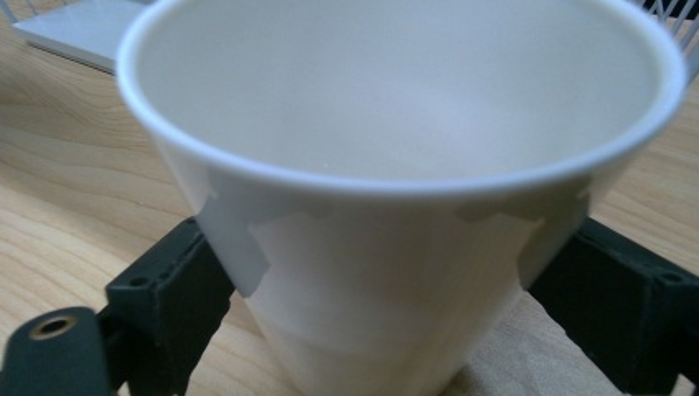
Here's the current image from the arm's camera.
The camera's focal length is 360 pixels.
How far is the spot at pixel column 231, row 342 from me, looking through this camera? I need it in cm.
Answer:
12.4 cm.
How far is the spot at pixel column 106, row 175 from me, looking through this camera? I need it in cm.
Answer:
18.0 cm.
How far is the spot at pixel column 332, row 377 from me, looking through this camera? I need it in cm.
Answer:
7.9 cm.
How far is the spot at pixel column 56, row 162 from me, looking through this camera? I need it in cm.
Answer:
18.7 cm.
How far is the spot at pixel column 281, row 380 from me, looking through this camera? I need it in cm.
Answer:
11.6 cm.
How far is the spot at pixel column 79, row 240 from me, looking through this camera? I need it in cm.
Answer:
15.3 cm.
